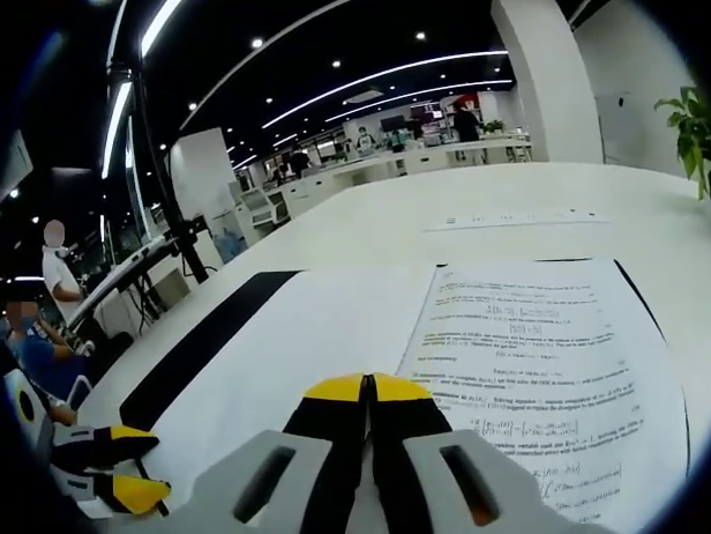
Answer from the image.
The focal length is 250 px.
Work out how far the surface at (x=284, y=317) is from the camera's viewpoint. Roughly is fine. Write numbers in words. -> twenty-four centimetres
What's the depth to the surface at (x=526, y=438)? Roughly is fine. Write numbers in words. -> seven centimetres
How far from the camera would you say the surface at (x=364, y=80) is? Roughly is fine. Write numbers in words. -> three hundred ninety-three centimetres
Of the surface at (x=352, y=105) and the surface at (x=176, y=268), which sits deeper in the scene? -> the surface at (x=352, y=105)
